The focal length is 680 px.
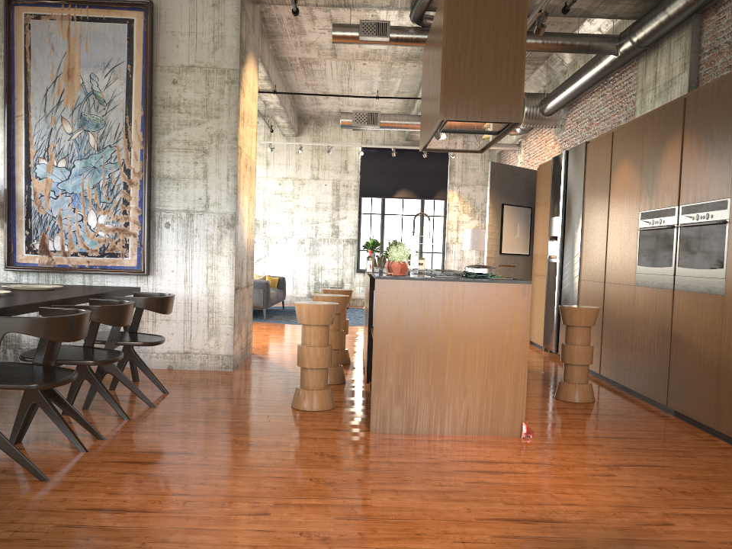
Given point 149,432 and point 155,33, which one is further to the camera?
point 155,33

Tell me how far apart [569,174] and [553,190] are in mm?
727

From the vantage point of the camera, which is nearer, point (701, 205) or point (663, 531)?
point (663, 531)

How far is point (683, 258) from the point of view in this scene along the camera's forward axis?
625 centimetres

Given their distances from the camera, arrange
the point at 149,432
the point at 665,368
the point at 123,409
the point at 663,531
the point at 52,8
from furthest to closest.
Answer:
the point at 52,8
the point at 665,368
the point at 123,409
the point at 149,432
the point at 663,531

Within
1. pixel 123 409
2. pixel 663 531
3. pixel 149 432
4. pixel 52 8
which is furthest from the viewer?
pixel 52 8

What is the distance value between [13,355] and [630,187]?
7.34 meters

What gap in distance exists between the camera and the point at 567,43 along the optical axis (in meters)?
9.09

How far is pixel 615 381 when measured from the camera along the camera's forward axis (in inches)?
303

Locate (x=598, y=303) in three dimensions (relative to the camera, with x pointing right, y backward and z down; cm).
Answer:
(288, -836, 36)

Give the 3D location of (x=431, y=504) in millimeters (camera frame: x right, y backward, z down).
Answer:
(379, -3843, 1322)

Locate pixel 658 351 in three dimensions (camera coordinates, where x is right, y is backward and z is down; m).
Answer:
(2.89, -6.66, 0.76)

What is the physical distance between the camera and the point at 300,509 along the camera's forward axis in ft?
12.1

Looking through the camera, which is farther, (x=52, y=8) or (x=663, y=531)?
(x=52, y=8)

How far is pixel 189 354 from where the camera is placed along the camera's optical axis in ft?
26.1

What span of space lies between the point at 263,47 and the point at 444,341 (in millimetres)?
8216

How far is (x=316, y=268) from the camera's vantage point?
62.7ft

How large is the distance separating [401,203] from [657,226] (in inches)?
498

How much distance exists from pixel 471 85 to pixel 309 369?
9.21ft

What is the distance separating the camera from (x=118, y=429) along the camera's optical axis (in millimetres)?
5226

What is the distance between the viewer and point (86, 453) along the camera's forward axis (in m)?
4.59

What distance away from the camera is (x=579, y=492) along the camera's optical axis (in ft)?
13.6

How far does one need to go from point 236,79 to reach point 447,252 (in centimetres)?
1201
